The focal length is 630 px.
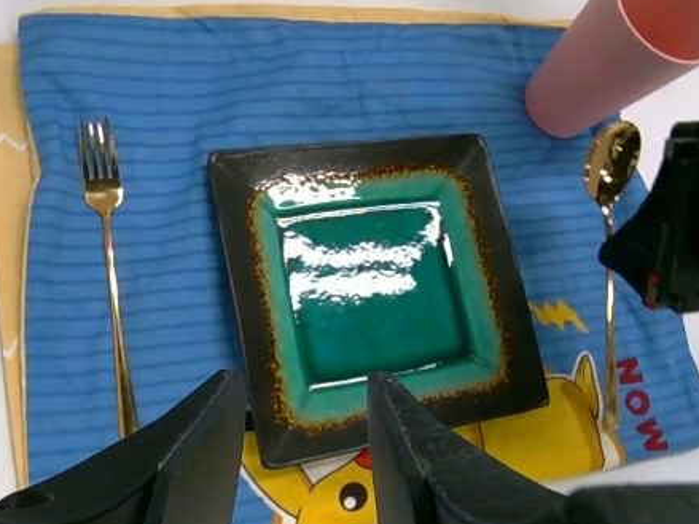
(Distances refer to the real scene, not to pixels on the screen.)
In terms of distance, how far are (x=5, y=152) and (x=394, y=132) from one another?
0.868 feet

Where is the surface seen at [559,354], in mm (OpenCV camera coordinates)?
(156, 69, 465)

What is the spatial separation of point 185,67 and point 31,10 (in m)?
0.113

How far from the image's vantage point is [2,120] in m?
0.403

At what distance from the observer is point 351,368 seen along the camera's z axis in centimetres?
41.1

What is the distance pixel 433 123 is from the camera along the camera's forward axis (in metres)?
0.481

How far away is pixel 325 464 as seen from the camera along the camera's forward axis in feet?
1.283

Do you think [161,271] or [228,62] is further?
[228,62]

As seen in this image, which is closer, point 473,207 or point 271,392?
point 271,392

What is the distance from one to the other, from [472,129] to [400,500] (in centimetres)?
43.6

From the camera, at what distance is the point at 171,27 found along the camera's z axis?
1.453 ft

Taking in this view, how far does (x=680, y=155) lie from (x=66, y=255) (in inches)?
13.85

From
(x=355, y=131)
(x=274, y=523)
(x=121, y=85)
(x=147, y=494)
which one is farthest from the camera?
(x=355, y=131)

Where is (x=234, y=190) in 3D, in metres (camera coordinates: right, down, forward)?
(-0.076, -0.047, 0.414)

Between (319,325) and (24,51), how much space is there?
0.262 meters

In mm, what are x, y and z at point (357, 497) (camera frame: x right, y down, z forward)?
(5, 150, 386)

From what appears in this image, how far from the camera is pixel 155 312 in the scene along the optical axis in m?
0.391

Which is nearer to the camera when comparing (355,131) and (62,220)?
(62,220)

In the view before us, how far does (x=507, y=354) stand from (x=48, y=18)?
383mm

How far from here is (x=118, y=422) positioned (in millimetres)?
368

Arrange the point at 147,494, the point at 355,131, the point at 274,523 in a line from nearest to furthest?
1. the point at 147,494
2. the point at 274,523
3. the point at 355,131

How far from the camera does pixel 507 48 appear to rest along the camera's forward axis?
1.705 ft

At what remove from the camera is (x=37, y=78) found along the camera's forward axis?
1.324 ft
